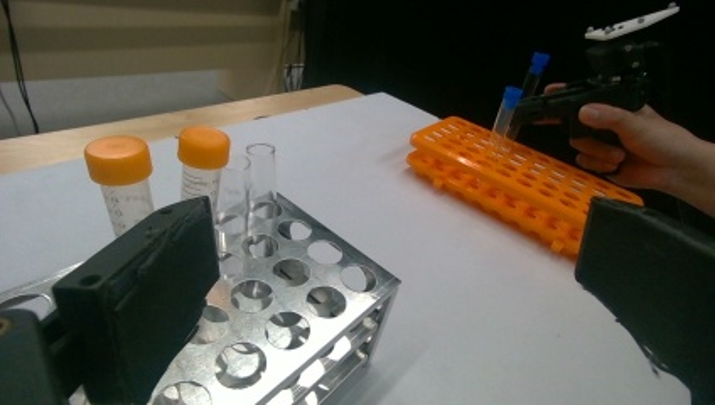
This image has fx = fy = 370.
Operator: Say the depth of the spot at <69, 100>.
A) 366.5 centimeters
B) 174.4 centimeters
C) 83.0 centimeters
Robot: B) 174.4 centimeters
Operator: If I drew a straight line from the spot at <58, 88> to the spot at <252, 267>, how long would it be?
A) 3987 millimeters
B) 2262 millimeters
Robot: B) 2262 millimeters
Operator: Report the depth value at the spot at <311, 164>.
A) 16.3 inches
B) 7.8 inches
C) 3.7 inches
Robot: A) 16.3 inches
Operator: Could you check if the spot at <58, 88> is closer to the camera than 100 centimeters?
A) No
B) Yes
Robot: A) No
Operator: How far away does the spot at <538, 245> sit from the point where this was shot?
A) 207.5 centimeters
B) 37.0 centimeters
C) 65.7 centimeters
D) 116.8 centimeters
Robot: B) 37.0 centimeters
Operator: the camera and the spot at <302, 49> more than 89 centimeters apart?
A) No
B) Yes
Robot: B) Yes
